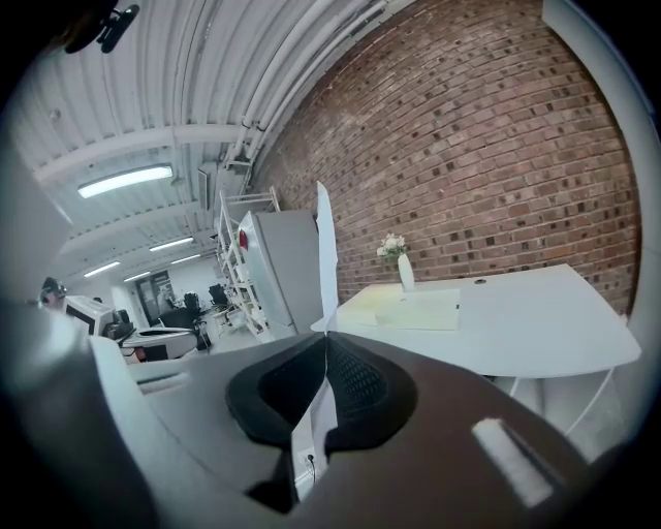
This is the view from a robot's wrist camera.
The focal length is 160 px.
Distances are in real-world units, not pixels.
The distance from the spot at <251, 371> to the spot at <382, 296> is 91.1 cm.
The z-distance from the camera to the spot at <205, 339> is 241.0 cm.
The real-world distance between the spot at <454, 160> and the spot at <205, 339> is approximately 417.4 cm.
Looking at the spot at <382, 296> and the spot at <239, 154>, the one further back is the spot at <239, 154>.
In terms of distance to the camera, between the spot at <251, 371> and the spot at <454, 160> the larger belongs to the spot at <454, 160>.
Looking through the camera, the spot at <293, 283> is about 114.4 cm away.
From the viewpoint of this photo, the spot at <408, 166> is 75.7 cm away.
